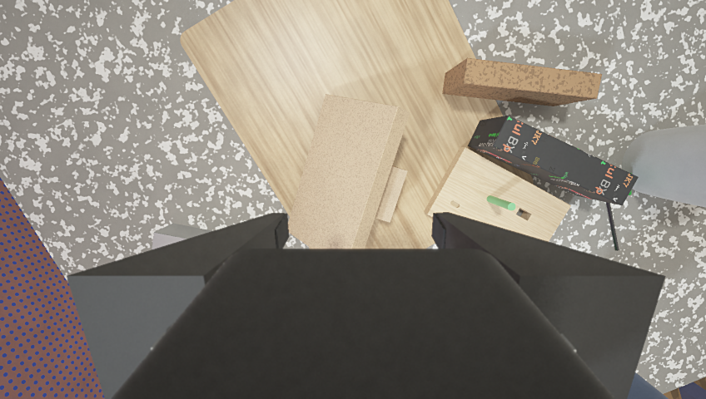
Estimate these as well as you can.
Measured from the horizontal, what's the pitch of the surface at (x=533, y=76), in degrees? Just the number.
0
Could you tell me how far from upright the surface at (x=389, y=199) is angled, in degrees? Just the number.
90
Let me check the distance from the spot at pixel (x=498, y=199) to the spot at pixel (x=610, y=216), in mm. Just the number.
175
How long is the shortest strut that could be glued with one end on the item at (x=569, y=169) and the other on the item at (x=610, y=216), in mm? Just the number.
39
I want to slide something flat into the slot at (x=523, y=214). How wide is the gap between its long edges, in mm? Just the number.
10
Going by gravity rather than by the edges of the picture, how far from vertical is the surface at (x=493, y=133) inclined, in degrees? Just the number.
0
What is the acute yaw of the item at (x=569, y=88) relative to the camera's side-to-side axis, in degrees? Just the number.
6
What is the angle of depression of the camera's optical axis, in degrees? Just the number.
80
